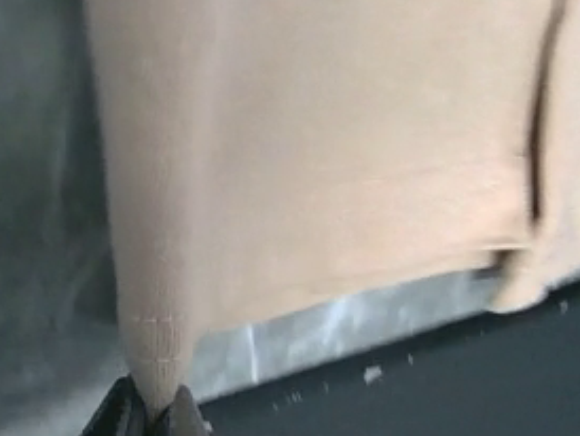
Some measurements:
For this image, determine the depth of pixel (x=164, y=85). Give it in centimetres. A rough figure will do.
Maybe 13 centimetres.

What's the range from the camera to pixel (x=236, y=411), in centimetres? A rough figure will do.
Estimated at 19 centimetres.

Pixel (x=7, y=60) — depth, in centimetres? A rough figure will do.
Pixel (x=7, y=60) sits about 12 centimetres away.

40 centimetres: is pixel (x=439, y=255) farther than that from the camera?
No

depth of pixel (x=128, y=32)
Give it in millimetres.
Somewhere near 128 millimetres.

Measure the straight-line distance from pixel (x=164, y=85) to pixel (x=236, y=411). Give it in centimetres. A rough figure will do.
Roughly 9 centimetres.

